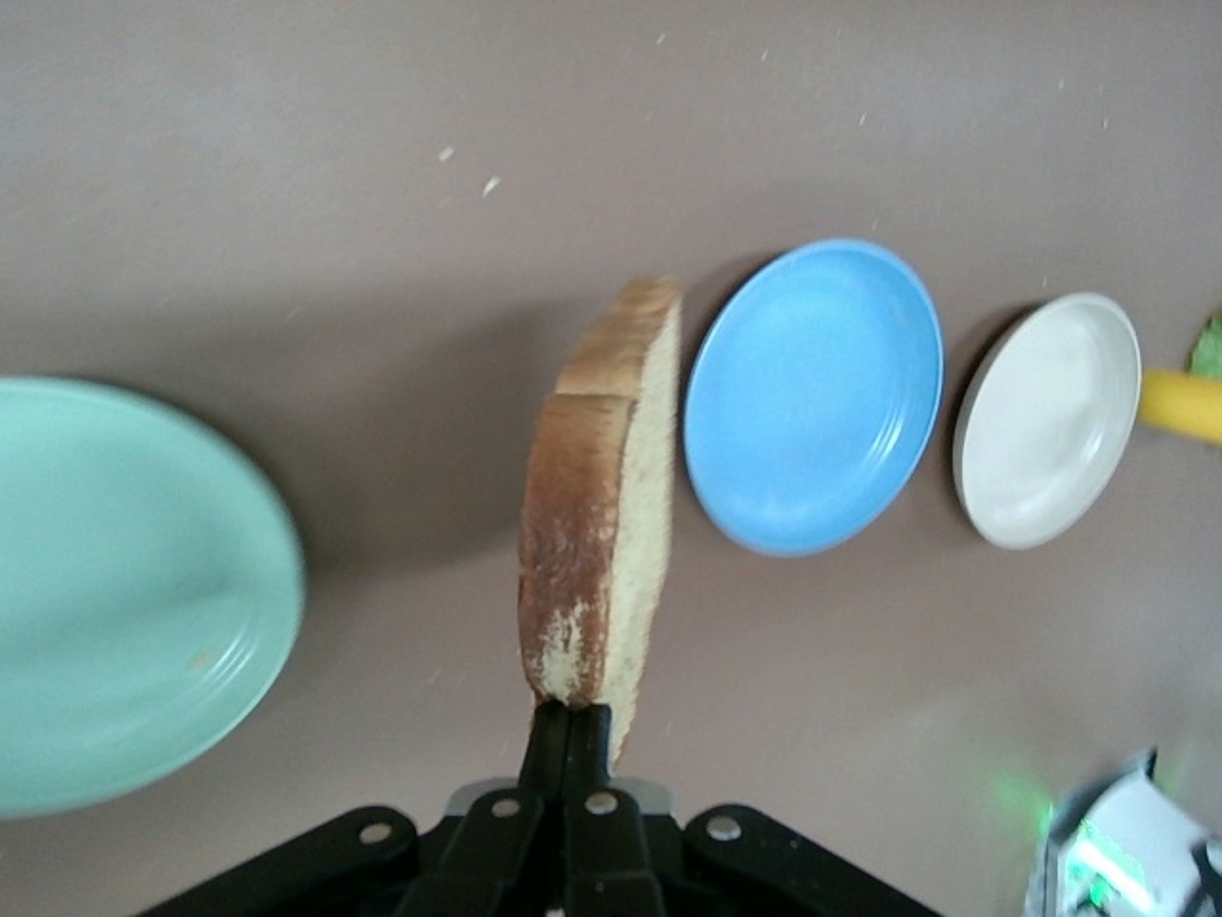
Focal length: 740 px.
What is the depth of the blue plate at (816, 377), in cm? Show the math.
Actual size ~ 20.3 cm
Edges: (740, 543), (886, 251)
Size in the image = sqrt((886 - 740)**2 + (543 - 251)**2) = 326 px
Depth = focal length * actual size / size in the image = 740 * 20.3 / 326 = 46.1 cm
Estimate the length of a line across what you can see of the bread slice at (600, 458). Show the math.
Actual size ~ 8.9 cm
Edges: (583, 705), (610, 313)
Size in the image = sqrt((610 - 583)**2 + (705 - 313)**2) = 393 px
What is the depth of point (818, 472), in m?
0.502
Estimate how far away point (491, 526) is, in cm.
41.9
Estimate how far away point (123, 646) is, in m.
0.349
